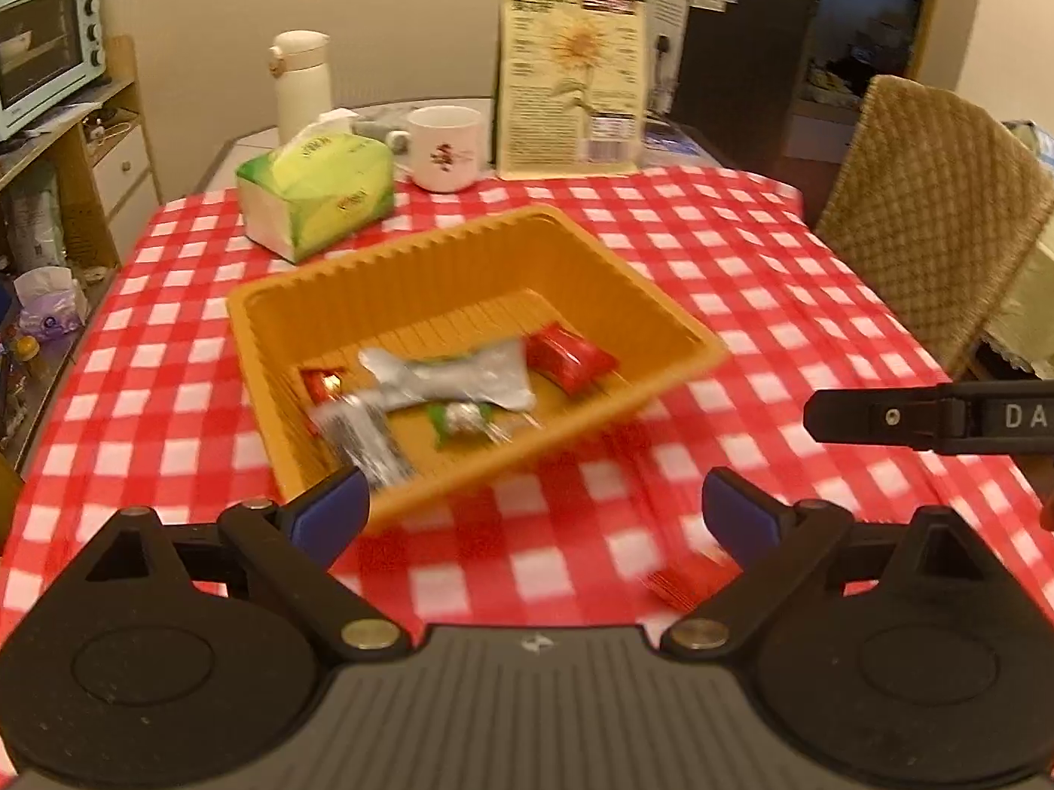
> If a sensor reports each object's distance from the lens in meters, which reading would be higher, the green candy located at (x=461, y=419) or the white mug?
The white mug.
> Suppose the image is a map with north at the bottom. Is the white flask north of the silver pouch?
No.
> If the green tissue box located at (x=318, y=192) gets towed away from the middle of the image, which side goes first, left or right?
Left.
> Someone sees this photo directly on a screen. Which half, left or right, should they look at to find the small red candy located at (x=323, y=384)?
Left.
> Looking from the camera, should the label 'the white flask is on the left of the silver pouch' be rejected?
No.
